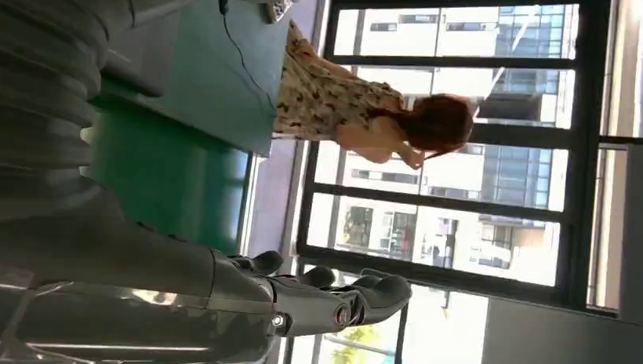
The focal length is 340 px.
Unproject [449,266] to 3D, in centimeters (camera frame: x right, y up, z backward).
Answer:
(87.7, -57.8, -231.1)

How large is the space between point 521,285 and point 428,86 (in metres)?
1.503

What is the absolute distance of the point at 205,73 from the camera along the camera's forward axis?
0.513 m

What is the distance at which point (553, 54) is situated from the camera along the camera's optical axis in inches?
89.82

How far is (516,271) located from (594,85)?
1291 millimetres

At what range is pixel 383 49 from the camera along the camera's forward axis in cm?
269.7

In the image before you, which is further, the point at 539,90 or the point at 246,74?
the point at 539,90

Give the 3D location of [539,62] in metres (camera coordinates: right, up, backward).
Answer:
(1.490, 0.818, -2.302)

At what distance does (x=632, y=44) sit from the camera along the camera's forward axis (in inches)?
83.07

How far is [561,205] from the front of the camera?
84.13 inches

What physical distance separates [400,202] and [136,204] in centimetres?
219.8

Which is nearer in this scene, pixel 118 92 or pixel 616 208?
pixel 118 92

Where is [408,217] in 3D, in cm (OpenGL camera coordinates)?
(63.3, -25.9, -246.0)

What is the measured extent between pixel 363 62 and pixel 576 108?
4.941 feet

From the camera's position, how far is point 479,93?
7.899 ft

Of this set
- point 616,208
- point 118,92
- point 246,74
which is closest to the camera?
point 118,92

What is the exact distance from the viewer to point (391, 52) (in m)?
2.671

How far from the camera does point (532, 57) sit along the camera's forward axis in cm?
232.6

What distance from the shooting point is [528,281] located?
213.4 cm

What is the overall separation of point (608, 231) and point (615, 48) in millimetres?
1162

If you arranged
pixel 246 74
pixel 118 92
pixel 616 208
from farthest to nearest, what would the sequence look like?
pixel 616 208, pixel 246 74, pixel 118 92

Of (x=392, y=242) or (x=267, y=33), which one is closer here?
(x=267, y=33)

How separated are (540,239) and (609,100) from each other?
96.5 cm
